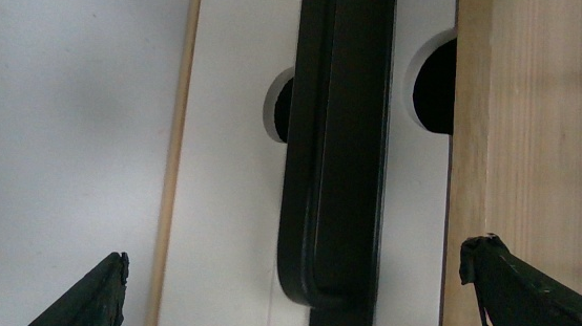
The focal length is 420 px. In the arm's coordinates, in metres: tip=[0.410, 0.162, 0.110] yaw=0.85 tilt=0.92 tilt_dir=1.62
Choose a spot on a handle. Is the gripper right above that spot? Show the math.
Handle: at (314, 237)
Spot straight below the gripper: (24, 210)
Offset right in the picture ≈ 0.042 m
Offset up in the picture ≈ -0.001 m
Picture right, in the arm's axes = (cos(yaw), sin(yaw)) = (cos(0.85), sin(0.85)) = (0.660, 0.751)
Picture up, in the arm's axes = (-sin(yaw), cos(yaw)) = (-0.751, 0.660)
Move = offset right × picture right + offset up × picture up = 0.042 × (0.660, 0.751) + (-0.001) × (-0.751, 0.660) = (0.028, 0.031) m
Target = tip + move = (0.410, 0.162) + (0.028, 0.031) = (0.438, 0.193) m
Length of the move = √(0.028² + 0.031²) = 0.042 m
Lined up (within 0.02 m)? 0.042 ≥ 0.02, so no
